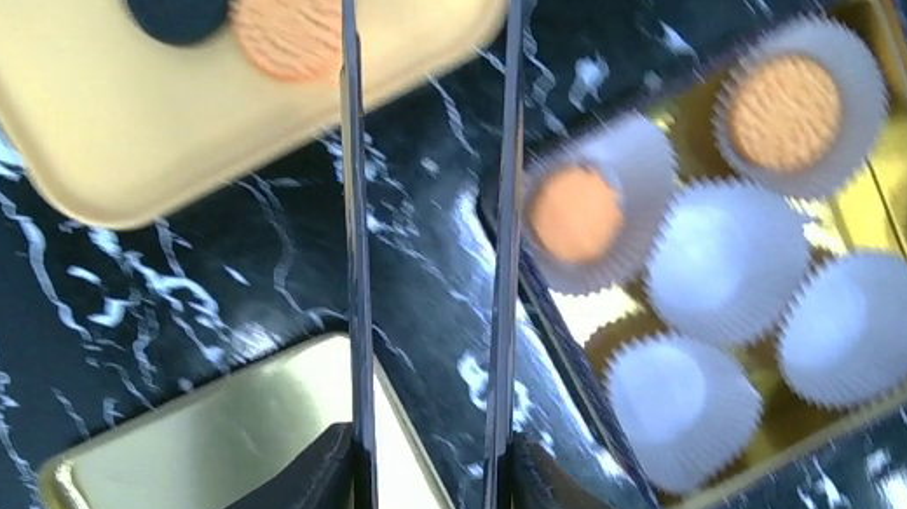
Query: In a mirrored, selfie-style preview of this shot, which way from the speckled brown cookie at column 784, row 112 is the orange cookie at column 288, row 4: right or left?
Result: Right
Query: Scanning the photo from top to bottom, do you reach the speckled brown cookie at column 784, row 112 after the orange cookie at column 288, row 4?
Result: Yes
Query: Scanning the image column by column from right to left, which do you reach first, the speckled brown cookie at column 784, row 112 or the orange cookie at column 288, row 4?
Result: The speckled brown cookie
